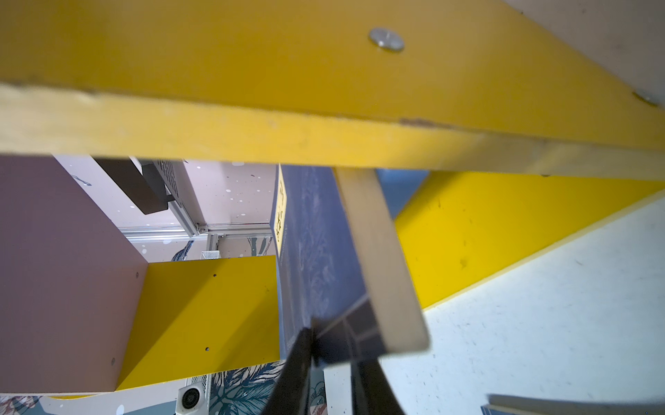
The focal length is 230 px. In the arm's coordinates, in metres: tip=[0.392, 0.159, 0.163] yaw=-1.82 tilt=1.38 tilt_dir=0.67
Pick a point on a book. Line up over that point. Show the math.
Book: at (356, 307)
Going straight down, the gripper lands at: (586, 310)
Gap right in the image ≈ 0.044 m, ignoring height (the point only appears left of the landing spot because of the viewpoint)
Gap up in the image ≈ 0.022 m
Image right, in the arm's axes = (cos(yaw), sin(yaw)) = (cos(-1.82), sin(-1.82)) = (-0.247, -0.969)
Image up, in the arm's axes = (-sin(yaw), cos(yaw)) = (0.969, -0.247)
Move = gap right × image right + gap up × image up = 0.044 × (-0.247, -0.969) + 0.022 × (0.969, -0.247) = (0.010, -0.048) m
Goal = tip + move = (0.392, 0.159) + (0.010, -0.048) = (0.402, 0.111) m
Length of the move = √(0.010² + (-0.048)²) = 0.049 m
Lined up before the move (within 0.02 m)? 0.049 ≥ 0.02, so no
